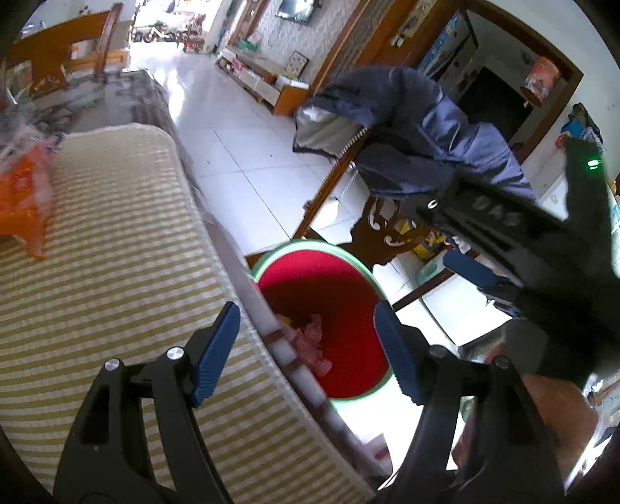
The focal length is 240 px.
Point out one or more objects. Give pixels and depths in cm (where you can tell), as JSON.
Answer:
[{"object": "striped mat", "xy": [116, 240], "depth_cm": 16.1}, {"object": "orange wrapper", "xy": [23, 202]}]

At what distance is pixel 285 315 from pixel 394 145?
0.418 m

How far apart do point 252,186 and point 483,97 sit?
11.550ft

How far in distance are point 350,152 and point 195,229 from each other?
0.416m

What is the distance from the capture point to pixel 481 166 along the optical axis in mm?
353

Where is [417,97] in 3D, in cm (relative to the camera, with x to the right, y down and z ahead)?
(21.5, -28.8, 36.9)

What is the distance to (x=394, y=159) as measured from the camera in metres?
0.443

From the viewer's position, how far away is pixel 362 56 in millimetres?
1643

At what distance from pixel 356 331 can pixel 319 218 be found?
0.371 metres

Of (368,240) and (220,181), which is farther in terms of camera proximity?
(220,181)

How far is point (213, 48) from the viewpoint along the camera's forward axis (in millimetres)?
3085

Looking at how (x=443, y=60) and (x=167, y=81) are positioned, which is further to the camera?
(x=167, y=81)

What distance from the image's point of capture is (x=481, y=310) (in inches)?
49.44

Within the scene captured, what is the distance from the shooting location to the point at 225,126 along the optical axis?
1.760m

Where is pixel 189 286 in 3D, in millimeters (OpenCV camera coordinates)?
(-96, 35, 174)

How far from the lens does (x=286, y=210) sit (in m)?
1.446

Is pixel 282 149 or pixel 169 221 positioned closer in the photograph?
pixel 169 221

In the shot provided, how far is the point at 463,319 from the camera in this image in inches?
52.95
